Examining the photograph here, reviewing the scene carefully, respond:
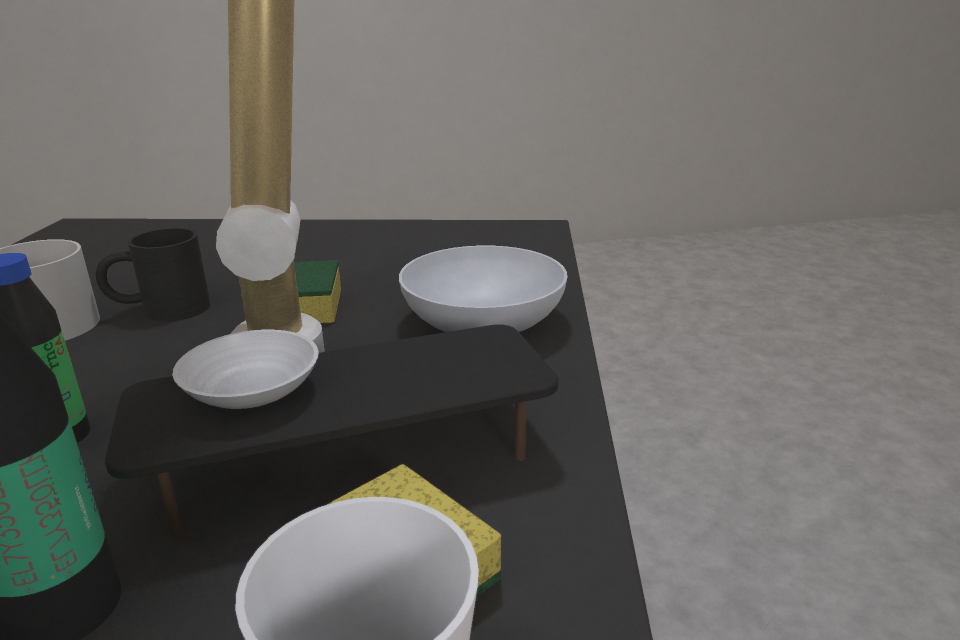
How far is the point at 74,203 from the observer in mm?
2680

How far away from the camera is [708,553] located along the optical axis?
1.452m

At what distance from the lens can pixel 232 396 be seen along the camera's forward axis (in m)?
0.429

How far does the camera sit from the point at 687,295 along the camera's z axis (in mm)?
2661

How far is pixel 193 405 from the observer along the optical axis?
0.465 meters

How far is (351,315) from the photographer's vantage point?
2.420 ft

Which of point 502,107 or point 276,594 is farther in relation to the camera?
point 502,107

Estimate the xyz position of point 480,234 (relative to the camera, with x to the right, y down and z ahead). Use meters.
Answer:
(0.001, -0.119, 0.975)

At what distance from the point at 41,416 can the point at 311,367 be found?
16.3 centimetres

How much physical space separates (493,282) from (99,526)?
18.61 inches

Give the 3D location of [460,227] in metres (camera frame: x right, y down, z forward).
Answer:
(-0.028, -0.132, 1.004)

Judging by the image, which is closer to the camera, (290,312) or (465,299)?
(290,312)

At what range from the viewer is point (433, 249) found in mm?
921

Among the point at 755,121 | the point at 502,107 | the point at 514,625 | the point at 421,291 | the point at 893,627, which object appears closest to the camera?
the point at 514,625

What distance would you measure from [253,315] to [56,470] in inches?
10.75

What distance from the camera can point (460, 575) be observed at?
0.287 meters

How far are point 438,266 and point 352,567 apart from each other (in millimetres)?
474
